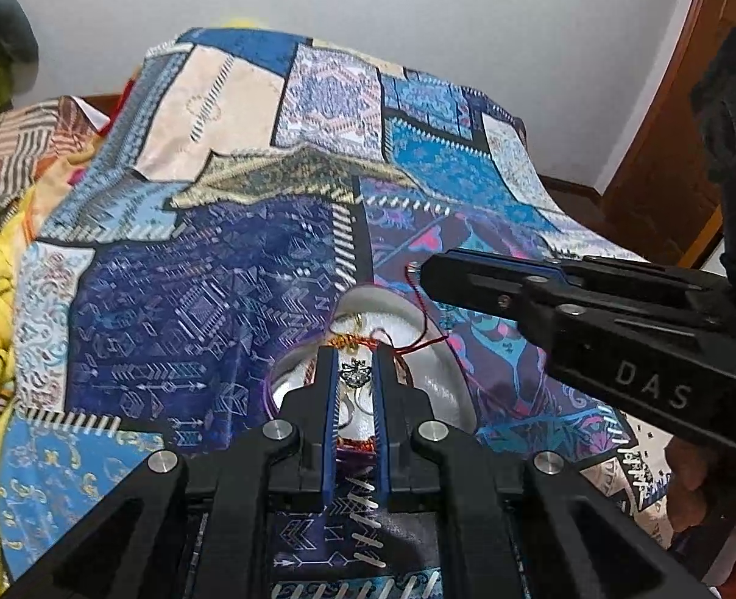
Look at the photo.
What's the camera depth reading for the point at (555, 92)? 56.8 inches
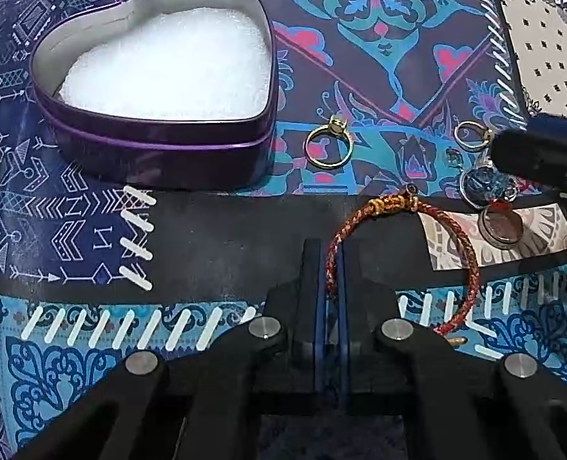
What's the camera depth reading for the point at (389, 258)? 5.4 inches
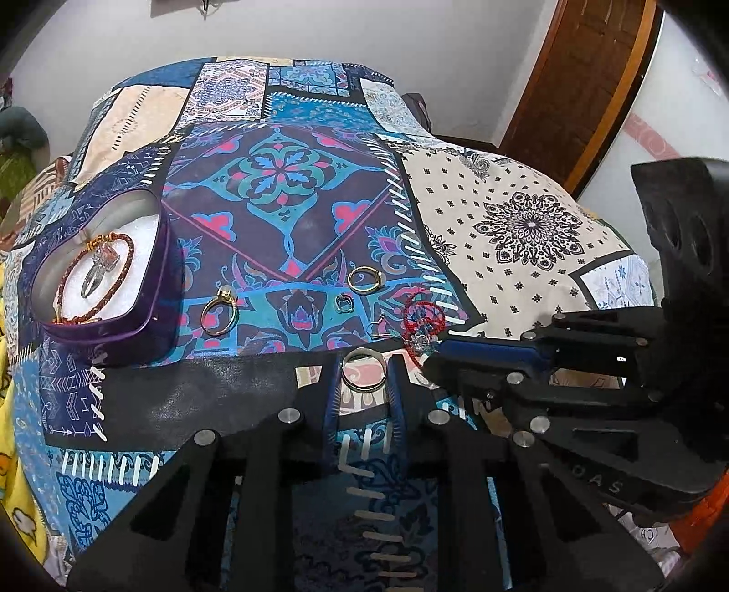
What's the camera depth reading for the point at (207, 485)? 1.9 inches
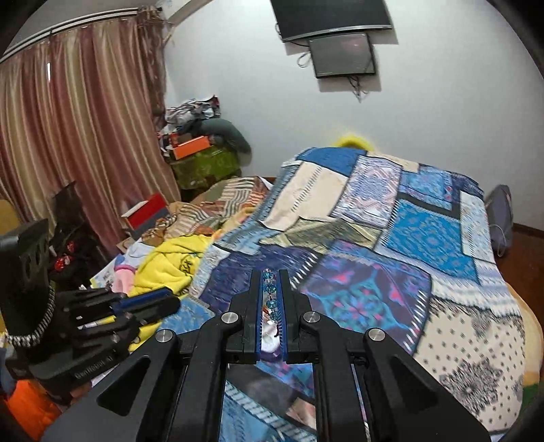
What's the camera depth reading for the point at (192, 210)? 38.5 inches
